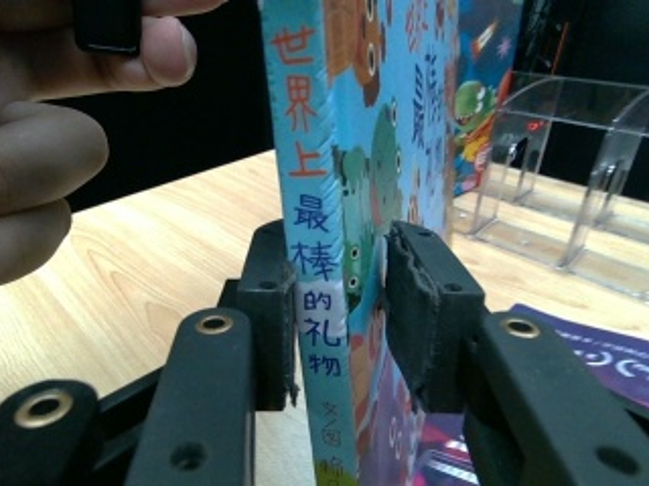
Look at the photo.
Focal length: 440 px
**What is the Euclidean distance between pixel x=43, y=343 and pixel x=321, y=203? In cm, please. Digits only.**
29.5

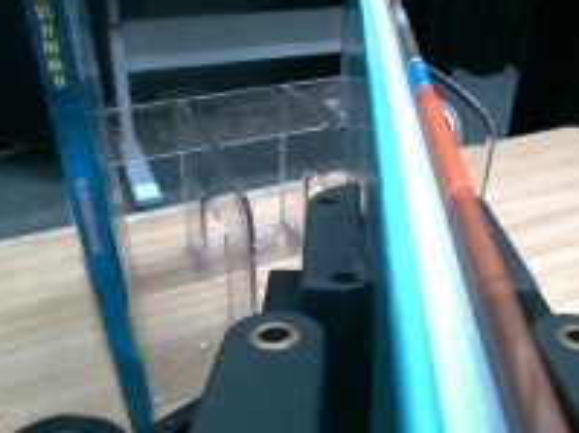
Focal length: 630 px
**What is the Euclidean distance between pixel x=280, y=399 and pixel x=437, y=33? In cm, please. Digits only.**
262.4

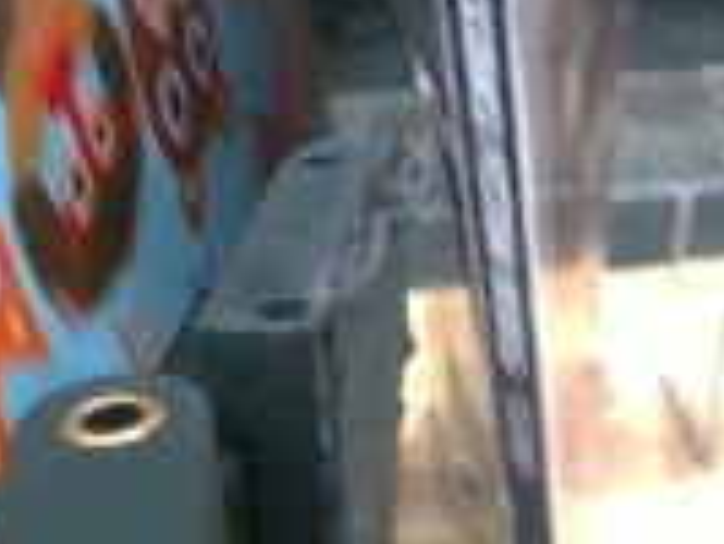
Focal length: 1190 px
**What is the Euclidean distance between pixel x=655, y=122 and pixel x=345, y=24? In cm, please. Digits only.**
157.2

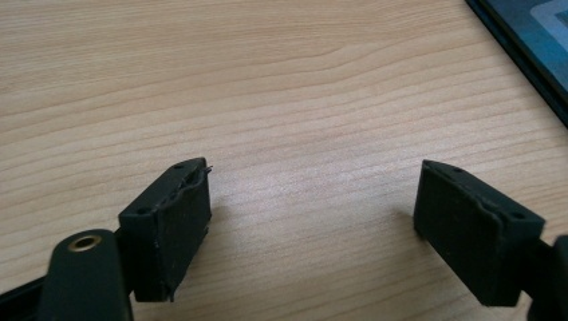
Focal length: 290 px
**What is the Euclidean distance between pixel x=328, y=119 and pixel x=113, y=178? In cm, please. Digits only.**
9.1

